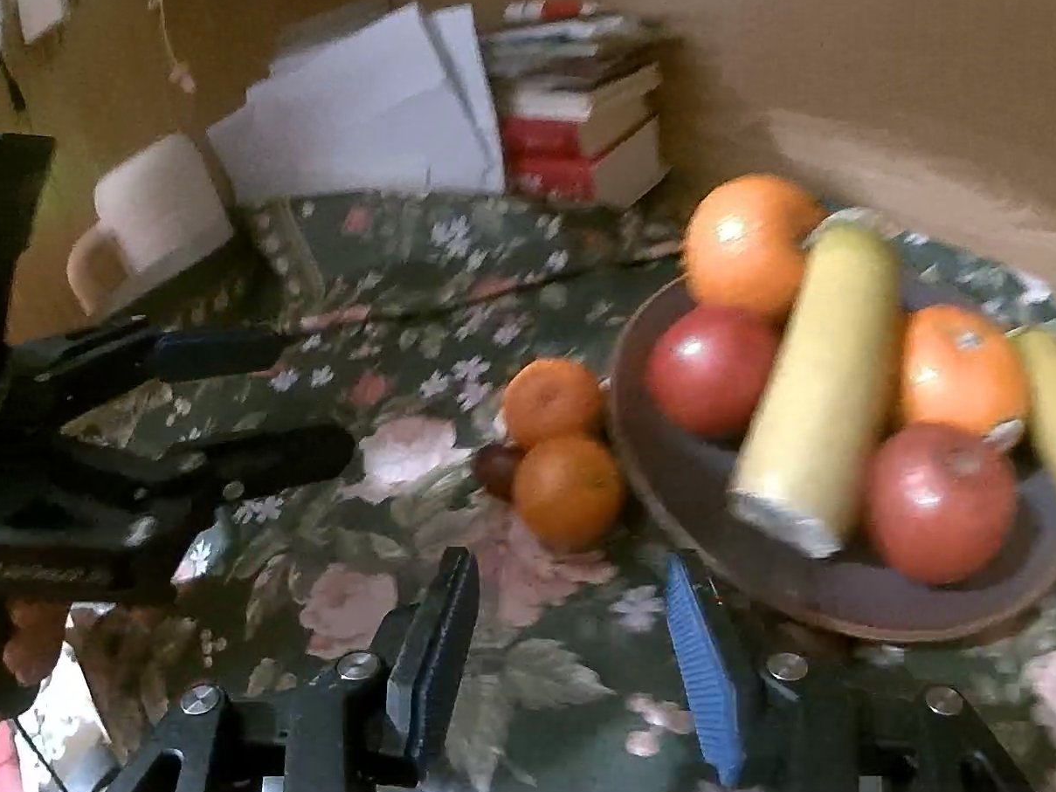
(1) Drawing a vertical line through the dark round fruit seen at (x=943, y=499), how many of the orange seen at (x=570, y=491) and the dark round fruit seen at (x=943, y=499) lie strictly to its left in the picture: none or one?
Solution: One.
(2) If a crop box centered on the orange seen at (x=570, y=491) were slid until it was centered on the dark round fruit seen at (x=943, y=499), would it slide right or left?
Solution: Right.
